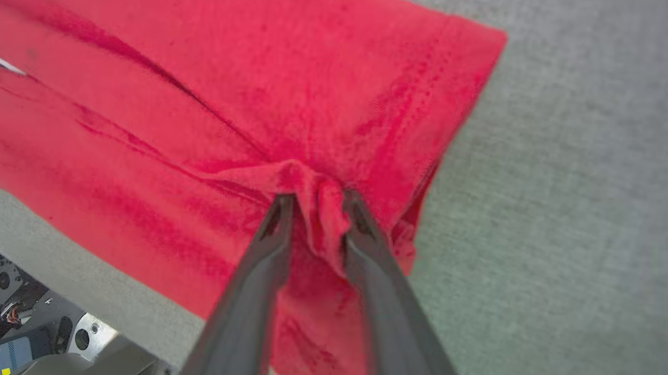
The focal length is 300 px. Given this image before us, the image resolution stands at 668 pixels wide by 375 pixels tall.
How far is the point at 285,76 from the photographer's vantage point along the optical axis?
10.7 cm

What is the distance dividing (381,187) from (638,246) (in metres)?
0.084

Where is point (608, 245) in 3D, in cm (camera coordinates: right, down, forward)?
(8.8, 1.9, 9.9)

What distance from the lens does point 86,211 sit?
129 mm

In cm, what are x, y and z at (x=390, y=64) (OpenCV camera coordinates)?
(1.9, -4.1, 10.0)

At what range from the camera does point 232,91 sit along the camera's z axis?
11.1 centimetres

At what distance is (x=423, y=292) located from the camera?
0.357ft

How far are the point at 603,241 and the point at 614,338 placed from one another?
34 millimetres

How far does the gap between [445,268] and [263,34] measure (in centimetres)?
10.7

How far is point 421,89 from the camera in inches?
3.87

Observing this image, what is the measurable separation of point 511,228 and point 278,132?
86mm

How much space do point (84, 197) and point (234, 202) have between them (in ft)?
0.255

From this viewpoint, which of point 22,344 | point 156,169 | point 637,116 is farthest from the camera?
point 22,344

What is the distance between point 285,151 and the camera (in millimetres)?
109

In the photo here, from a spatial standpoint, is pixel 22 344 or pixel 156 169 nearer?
pixel 156 169

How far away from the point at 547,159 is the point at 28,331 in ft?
1.971

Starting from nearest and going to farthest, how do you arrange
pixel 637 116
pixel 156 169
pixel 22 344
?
pixel 637 116 → pixel 156 169 → pixel 22 344

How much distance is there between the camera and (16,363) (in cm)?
34.9

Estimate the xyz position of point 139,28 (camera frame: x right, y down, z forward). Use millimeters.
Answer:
(-80, -66, 114)

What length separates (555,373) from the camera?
0.105m

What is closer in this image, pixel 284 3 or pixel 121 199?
pixel 284 3

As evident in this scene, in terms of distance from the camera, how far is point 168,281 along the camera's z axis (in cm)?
12.6

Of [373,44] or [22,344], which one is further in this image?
[22,344]
